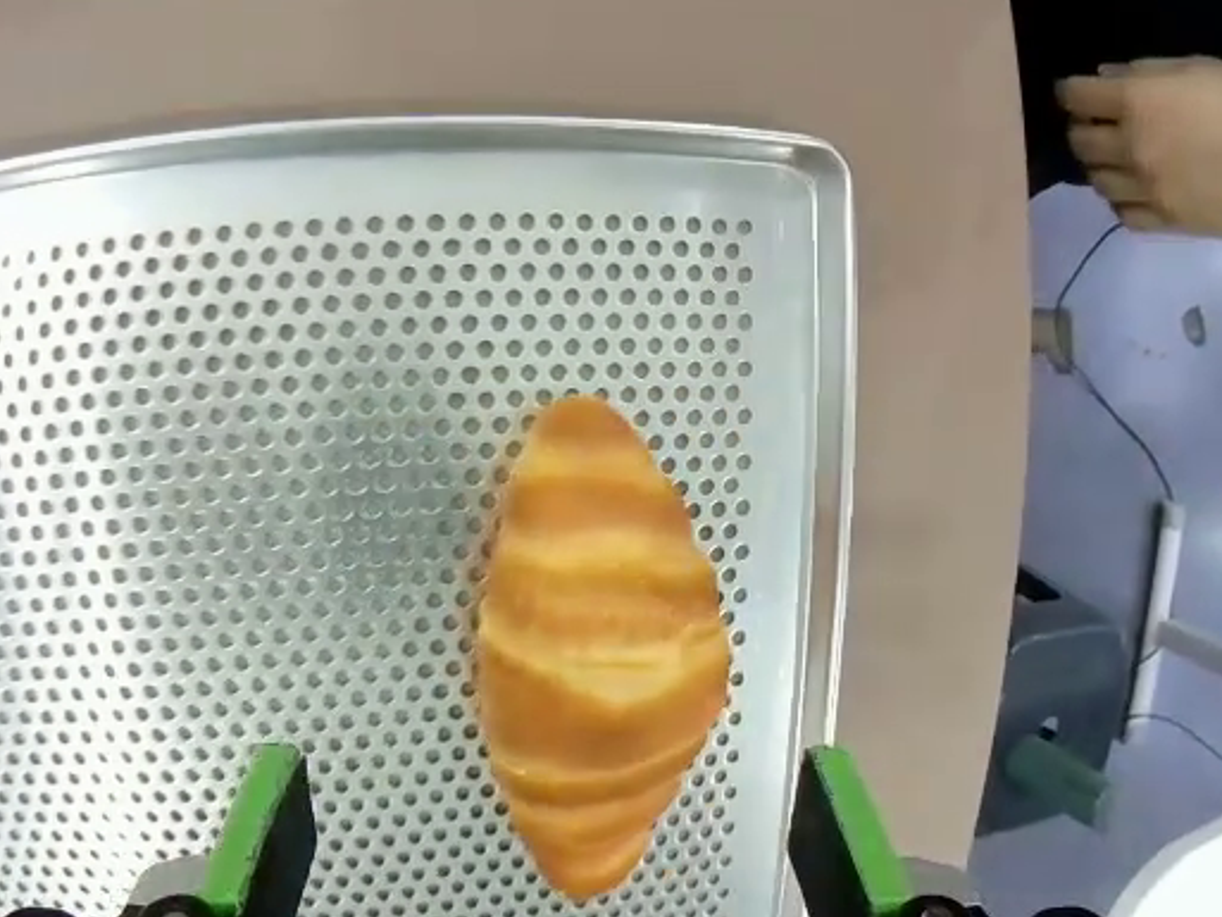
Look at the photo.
| gripper opening for the bread | 7 cm. |
| the perforated metal tray z-depth | 22 cm. |
| the bread z distance from camera | 21 cm. |
